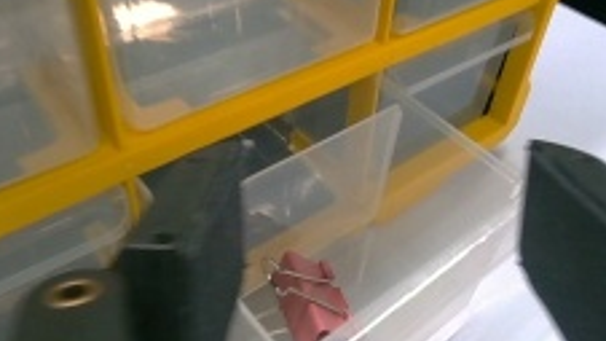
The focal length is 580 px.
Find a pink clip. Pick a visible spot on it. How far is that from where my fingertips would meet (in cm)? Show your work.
Where the fingertips would meet: pixel (372, 191), depth ≈ 11.4 cm
Pink clip: pixel (312, 299), depth ≈ 25.0 cm
Ahead = object depth - fingertip depth = 25.0 - 11.4 = 13.6 cm
Right of the fingertips ≈ -1.4 cm
Down from the fingertips ≈ 5.5 cm
Total distance = √(ahead² + right² + down²) = √(13.6² + (-1.4)² + 5.5²) = 14.7 cm
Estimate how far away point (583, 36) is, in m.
0.520
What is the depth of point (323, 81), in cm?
23.9
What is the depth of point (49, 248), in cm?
18.5
